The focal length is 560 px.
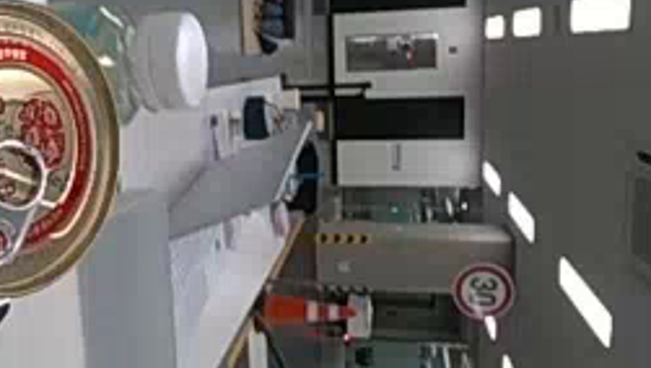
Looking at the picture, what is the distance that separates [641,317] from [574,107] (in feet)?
6.114

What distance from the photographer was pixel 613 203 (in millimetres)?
4309

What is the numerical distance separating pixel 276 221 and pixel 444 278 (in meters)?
5.716

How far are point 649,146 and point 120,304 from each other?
401.2cm

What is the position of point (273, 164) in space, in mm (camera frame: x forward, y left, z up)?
(953, 91, 34)

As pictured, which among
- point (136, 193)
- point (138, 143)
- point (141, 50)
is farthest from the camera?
point (138, 143)

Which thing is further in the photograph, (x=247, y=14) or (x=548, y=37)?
(x=548, y=37)

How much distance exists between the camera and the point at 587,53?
4732 millimetres

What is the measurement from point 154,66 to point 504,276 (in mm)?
4619

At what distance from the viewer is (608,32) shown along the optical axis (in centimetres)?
434.7

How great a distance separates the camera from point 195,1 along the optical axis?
3.247 metres

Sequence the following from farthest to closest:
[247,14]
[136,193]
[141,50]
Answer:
[247,14]
[136,193]
[141,50]

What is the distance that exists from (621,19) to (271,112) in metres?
3.555

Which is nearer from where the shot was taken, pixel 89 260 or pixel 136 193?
pixel 136 193

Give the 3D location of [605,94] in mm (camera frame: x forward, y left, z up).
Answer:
(4399, -2047, 673)

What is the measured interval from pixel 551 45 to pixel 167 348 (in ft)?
18.909

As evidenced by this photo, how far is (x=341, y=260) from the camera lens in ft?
24.044

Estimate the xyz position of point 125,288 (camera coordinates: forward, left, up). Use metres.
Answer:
(0.455, 0.167, -0.088)

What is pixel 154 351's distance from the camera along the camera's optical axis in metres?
0.466

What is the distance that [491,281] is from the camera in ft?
14.963

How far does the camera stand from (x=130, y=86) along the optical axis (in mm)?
217

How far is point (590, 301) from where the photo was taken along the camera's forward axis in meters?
4.735
